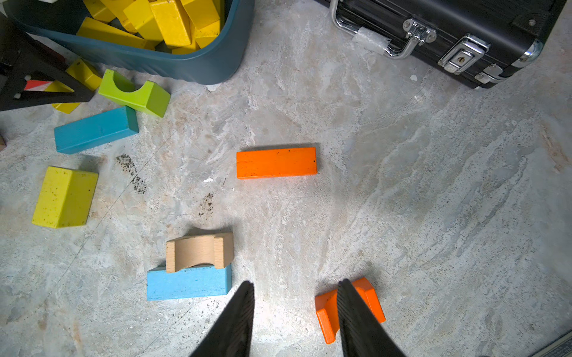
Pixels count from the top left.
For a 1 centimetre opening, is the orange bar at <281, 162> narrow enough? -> No
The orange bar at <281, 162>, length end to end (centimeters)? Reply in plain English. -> 8.9 centimetres.
